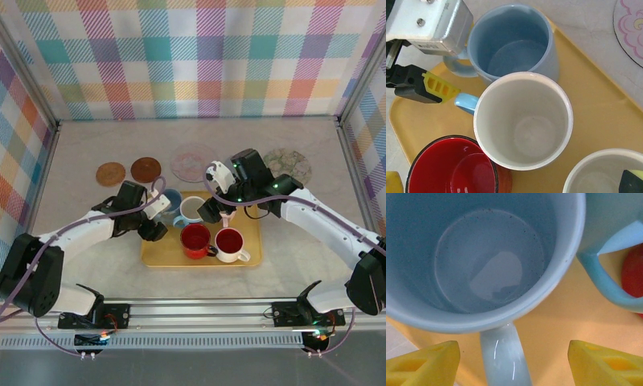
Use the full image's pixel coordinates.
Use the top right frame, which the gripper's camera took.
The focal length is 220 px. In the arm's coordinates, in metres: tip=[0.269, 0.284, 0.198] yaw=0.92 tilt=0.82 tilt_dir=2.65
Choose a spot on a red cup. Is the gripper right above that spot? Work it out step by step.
Red cup: pixel (451, 185)
Spot straight below the gripper: (536, 180)
Gap right in the image ≈ -0.104 m
Gap up in the image ≈ -0.006 m
Image right, in the arm's axes = (cos(yaw), sin(yaw)) = (cos(0.92), sin(0.92)) = (0.606, 0.796)
Image up, in the arm's axes = (-sin(yaw), cos(yaw)) = (-0.796, 0.606)
Move = gap right · image right + gap up · image up = -0.104 · (0.606, 0.796) + (-0.006) · (-0.796, 0.606) = (-0.058, -0.086) m
New position = tip + move = (0.269, 0.284) + (-0.058, -0.086) = (0.211, 0.198) m
Distance to move = √((-0.058)² + (-0.086)²) = 0.104 m
Lined up (within 0.02 m)? 0.104 ≥ 0.02, so no
